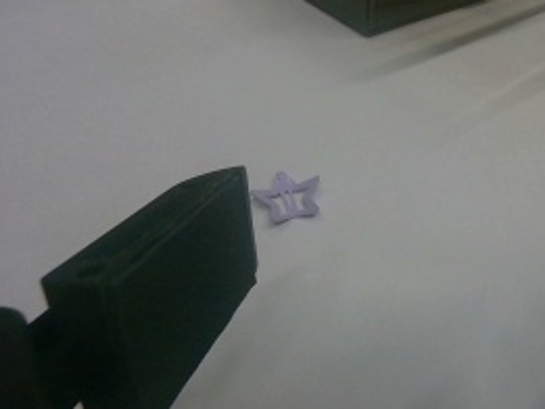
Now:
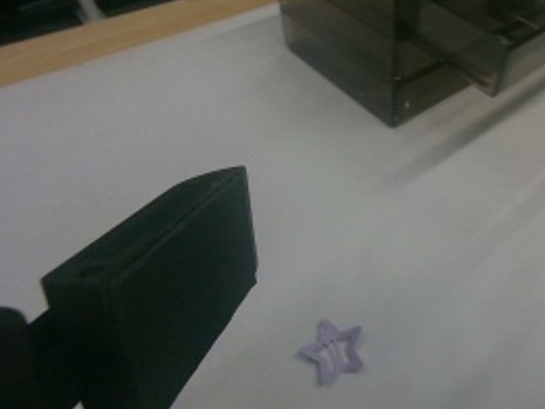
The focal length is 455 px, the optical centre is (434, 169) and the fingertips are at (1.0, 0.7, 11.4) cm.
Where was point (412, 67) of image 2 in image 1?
out of view
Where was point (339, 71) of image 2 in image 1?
out of view
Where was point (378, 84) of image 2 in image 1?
out of view
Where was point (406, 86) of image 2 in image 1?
out of view
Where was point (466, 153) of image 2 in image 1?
[442, 60]
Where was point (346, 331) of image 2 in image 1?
[303, 182]
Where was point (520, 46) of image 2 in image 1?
out of view
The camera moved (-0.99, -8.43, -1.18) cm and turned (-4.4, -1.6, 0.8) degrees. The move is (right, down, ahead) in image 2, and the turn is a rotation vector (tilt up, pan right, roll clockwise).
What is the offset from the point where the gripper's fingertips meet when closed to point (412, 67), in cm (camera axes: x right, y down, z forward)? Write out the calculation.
Same point in image 1: out of view, so can't triangulate
Depth by eye ≈ 29.3 cm
Right of the camera = (x − centre x) × depth / focal length = (412 − 434) × 29.3 / 455 = -1.4 cm
Down from the camera = (y − centre y) × depth / focal length = (67 − 169) × 29.3 / 455 = -6.6 cm
From the fingertips = (right, down, depth) − fingertips = (-1.4, -6.6, 29.3) − (1.0, 0.7, 11.4) = (-2.4, -7.3, 17.9) cm
Would closing now pinch that exact spot? no
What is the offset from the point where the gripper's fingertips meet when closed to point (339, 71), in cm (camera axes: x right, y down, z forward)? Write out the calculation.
Same point in image 1: out of view, so can't triangulate
Depth by eye ≈ 32.8 cm
Right of the camera = (x − centre x) × depth / focal length = (339 − 434) × 32.8 / 455 = -6.8 cm
Down from the camera = (y − centre y) × depth / focal length = (71 − 169) × 32.8 / 455 = -7.1 cm
From the fingertips = (right, down, depth) − fingertips = (-6.8, -7.1, 32.8) − (1.0, 0.7, 11.4) = (-7.8, -7.8, 21.4) cm
Would closing now pinch that exact spot? no
